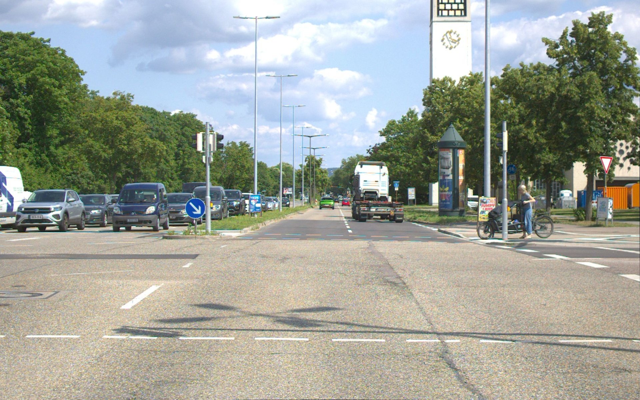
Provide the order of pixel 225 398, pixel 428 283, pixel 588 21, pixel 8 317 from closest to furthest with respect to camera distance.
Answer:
pixel 225 398
pixel 8 317
pixel 428 283
pixel 588 21

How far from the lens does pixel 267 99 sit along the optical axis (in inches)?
2278

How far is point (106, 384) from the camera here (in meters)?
8.36

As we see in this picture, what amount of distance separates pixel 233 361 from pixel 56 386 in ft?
5.65

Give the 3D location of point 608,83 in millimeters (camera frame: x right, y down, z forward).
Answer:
(13220, -5076, 51868)

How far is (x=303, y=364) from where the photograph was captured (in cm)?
931

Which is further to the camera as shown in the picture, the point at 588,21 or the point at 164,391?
the point at 588,21

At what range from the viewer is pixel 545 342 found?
1081cm

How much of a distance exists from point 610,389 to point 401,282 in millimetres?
8180

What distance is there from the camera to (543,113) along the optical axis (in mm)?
55120

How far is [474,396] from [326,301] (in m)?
6.01

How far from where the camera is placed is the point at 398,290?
15333 millimetres

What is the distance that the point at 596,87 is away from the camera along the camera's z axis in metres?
51.4

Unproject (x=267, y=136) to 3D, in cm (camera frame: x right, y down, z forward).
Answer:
(-253, -300, 5789)

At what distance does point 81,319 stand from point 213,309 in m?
1.71

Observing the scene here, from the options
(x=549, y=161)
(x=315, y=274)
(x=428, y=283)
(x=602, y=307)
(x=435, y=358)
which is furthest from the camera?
(x=549, y=161)

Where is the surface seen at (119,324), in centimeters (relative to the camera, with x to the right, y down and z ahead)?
(-201, 129, 1158)

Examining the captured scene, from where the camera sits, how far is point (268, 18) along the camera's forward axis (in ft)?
189

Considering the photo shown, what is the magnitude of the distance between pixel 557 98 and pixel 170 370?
48.0 metres

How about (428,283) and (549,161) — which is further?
(549,161)

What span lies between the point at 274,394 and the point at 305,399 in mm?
237

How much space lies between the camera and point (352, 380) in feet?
28.3

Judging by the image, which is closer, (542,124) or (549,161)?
(542,124)
